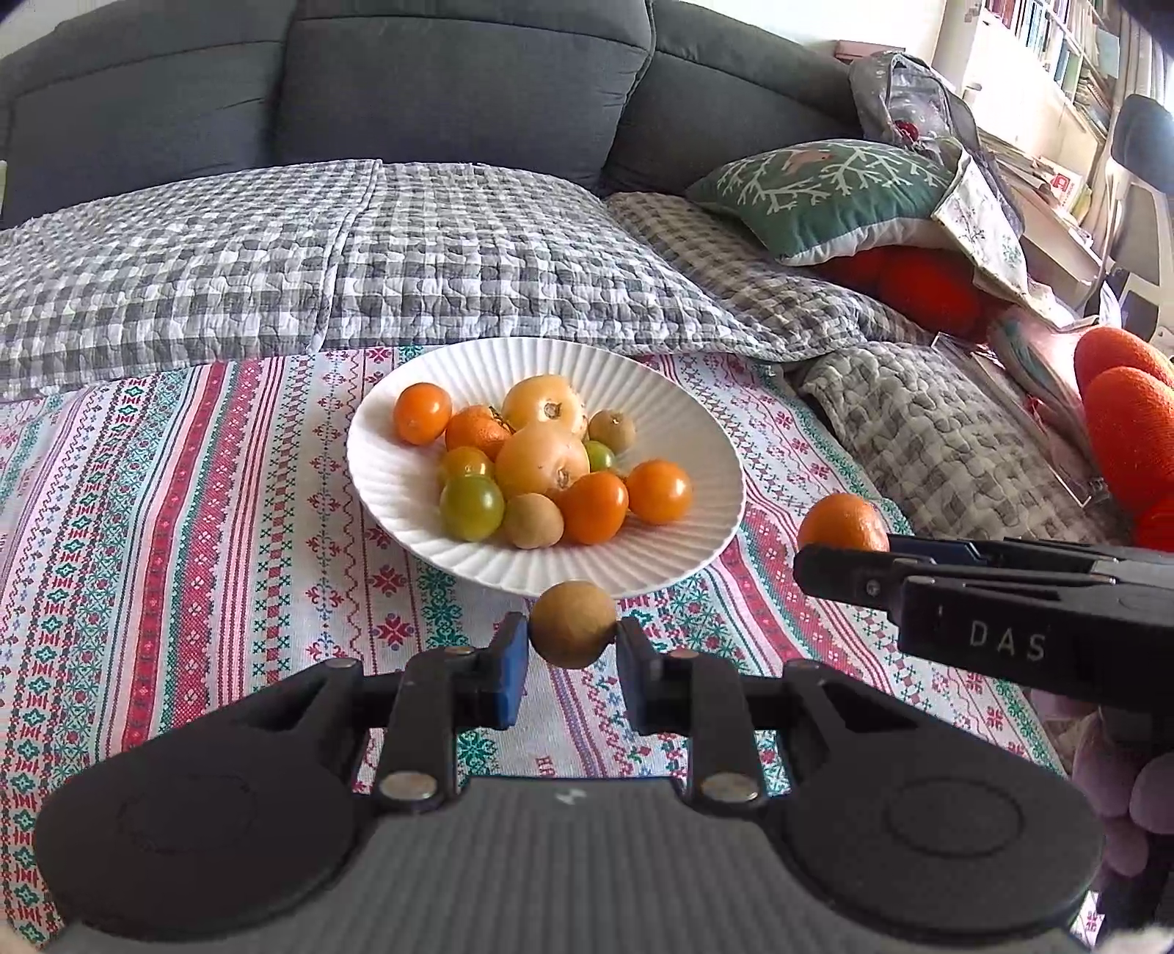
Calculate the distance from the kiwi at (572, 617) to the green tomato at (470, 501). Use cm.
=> 10.4 centimetres
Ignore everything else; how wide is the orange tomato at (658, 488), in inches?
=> 1.3 inches
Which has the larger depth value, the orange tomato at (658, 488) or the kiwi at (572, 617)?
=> The orange tomato
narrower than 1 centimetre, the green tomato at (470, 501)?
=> No
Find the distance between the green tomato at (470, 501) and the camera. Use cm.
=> 23.7 centimetres
